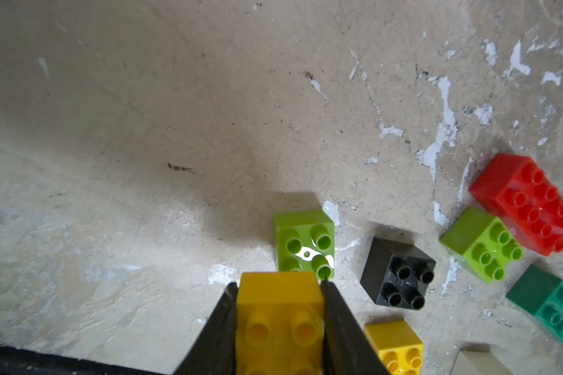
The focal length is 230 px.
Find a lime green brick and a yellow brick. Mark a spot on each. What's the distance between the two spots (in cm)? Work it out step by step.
Lime green brick: at (479, 241), depth ~ 14.2 cm
Yellow brick: at (279, 335), depth ~ 7.7 cm
Difference across the image ~ 12.2 cm
Depth difference = 14.2 - 7.7 = 6.5 cm
Straight-line distance = sqrt(difference across the image**2 + depth difference**2) = sqrt(12.2**2 + 6.5**2) = 13.8 cm
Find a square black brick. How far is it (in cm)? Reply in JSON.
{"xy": [398, 271], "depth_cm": 13.0}
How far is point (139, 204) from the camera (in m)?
0.125
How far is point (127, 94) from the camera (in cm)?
11.6
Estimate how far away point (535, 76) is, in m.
0.152
